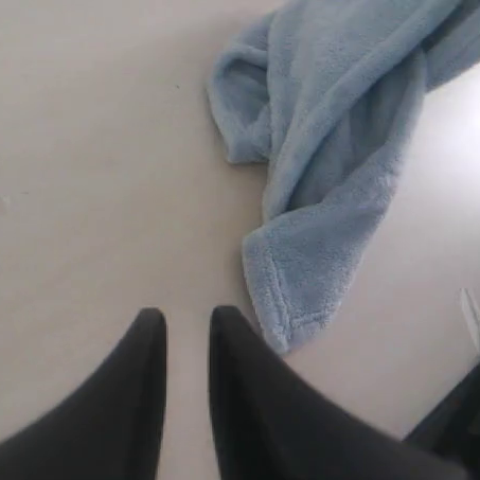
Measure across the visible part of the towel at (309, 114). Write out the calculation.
Actual size ≈ 19.2 cm
Opposite edges: (219, 55), (400, 174)
Size in the image = √((400 − 219)² + (174 − 55)²) = 217 px
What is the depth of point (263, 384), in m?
0.082
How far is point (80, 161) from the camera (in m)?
0.399
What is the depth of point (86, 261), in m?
0.369
